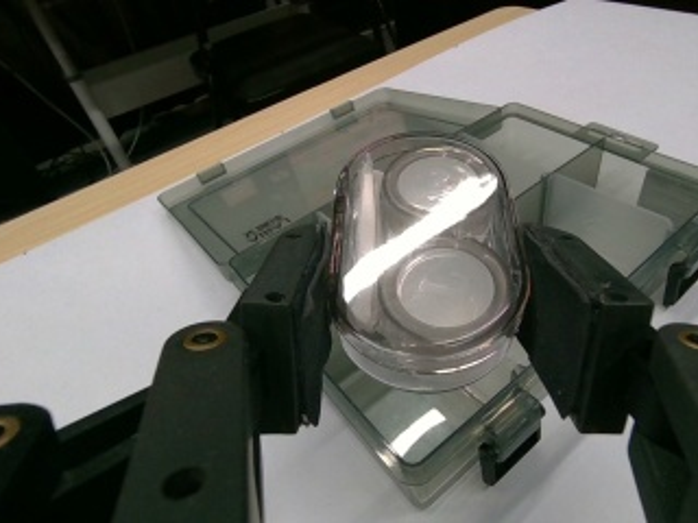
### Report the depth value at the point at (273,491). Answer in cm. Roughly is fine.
around 18 centimetres

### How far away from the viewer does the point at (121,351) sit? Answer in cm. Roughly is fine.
around 25 centimetres

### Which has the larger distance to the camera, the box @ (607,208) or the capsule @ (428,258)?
the box

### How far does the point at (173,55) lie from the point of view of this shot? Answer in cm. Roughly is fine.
around 153 centimetres

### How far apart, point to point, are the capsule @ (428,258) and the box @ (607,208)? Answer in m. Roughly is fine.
around 0.15 metres

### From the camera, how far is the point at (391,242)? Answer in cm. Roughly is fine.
around 9 centimetres

